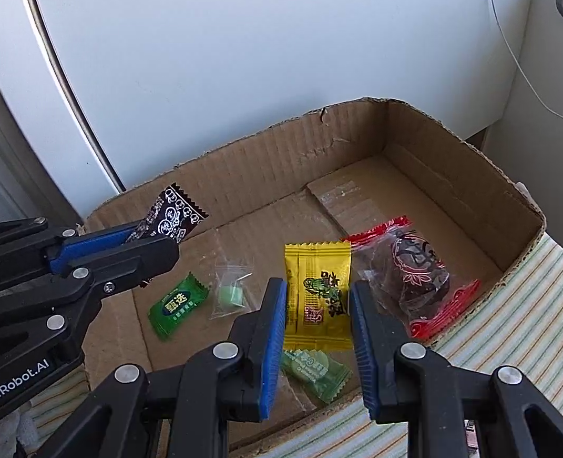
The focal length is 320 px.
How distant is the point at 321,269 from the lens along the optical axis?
0.417ft

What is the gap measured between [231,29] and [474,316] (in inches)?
10.03

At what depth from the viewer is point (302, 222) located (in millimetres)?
242

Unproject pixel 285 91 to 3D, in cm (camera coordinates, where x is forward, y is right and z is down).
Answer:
(25.2, 0.2, -11.4)

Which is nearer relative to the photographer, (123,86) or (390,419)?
(390,419)

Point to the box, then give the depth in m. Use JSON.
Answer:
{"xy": [512, 196], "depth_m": 0.160}

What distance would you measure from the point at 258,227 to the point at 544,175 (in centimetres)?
55.1

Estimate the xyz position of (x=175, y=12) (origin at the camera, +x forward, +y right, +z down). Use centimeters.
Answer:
(16.6, -7.2, -13.6)

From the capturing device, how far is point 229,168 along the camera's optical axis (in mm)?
226

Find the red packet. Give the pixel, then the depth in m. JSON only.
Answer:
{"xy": [418, 275], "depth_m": 0.160}

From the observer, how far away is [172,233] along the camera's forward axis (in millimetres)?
143

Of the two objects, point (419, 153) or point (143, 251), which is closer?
point (143, 251)

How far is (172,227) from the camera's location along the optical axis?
0.144 m

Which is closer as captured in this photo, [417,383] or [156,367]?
[417,383]

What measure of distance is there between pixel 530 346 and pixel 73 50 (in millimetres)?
347

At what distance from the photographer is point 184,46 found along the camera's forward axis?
0.611 ft

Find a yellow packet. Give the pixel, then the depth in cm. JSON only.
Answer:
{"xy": [317, 290], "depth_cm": 12.2}

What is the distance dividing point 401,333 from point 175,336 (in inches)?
6.12

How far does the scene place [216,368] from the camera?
0.242ft

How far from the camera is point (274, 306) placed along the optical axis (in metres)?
0.102
